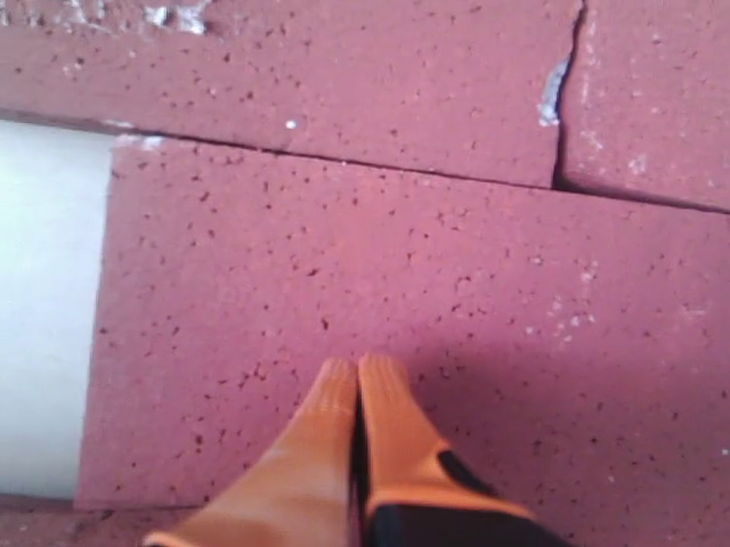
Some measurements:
point (718, 132) depth from viewpoint (centimetres)	15.5
point (89, 405) range from camera (centimetres)	14.2
estimated 3D distance, point (210, 214) to point (346, 37) (centimetres)	5.6
Distance (point (718, 132), point (211, 276)) (centimetres)	14.1
point (210, 214) z distance from camera (centimetres)	14.1
